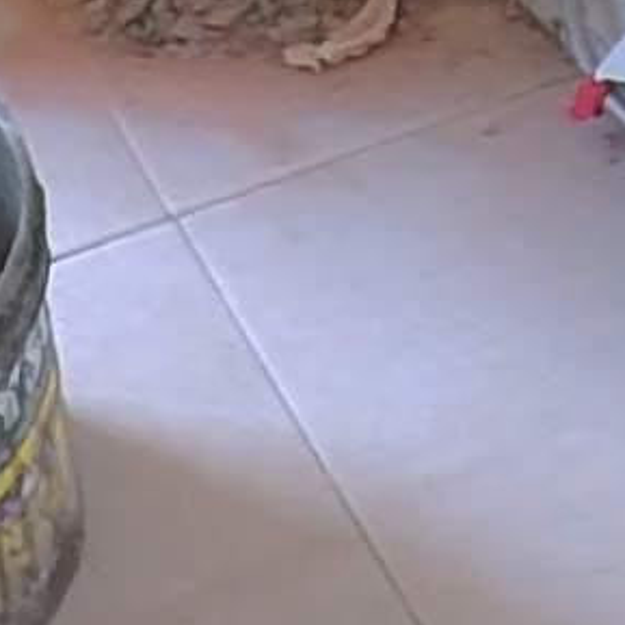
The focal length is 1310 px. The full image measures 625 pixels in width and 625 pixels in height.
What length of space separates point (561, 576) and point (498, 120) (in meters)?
0.282

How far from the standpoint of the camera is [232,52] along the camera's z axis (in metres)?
0.766

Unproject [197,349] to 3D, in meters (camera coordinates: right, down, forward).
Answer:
(-0.055, 0.018, 0.633)

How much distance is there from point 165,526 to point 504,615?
0.150m

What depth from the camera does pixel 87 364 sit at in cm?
62.7

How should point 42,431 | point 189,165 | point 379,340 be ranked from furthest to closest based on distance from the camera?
1. point 189,165
2. point 379,340
3. point 42,431

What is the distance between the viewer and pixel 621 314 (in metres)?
0.659

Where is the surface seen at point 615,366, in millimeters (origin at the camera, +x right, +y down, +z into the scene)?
(149, 27, 639)

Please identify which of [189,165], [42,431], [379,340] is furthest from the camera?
[189,165]

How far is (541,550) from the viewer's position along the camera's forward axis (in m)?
0.574

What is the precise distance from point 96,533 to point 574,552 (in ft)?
0.681

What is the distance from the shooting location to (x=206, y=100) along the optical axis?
745 mm

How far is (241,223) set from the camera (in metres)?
0.684

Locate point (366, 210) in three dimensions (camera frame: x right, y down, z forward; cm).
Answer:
(2.9, -5.4, 69.0)

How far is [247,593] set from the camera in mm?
556

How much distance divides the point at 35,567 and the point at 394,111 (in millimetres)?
355

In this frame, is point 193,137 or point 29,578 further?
point 193,137

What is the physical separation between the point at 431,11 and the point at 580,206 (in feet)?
0.567

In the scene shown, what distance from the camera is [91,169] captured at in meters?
0.709

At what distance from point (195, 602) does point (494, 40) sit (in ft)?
1.315

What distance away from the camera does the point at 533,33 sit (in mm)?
784

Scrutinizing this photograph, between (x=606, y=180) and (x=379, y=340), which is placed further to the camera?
(x=606, y=180)
